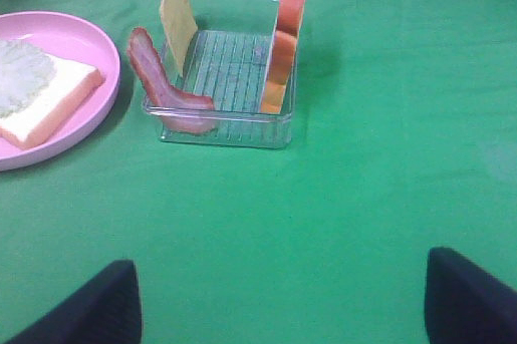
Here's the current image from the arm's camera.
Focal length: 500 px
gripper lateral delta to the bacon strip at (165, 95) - 9.2 centimetres to the left
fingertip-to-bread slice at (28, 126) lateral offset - 21.0 centimetres to the left
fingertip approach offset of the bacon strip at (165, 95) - 34.6 centimetres
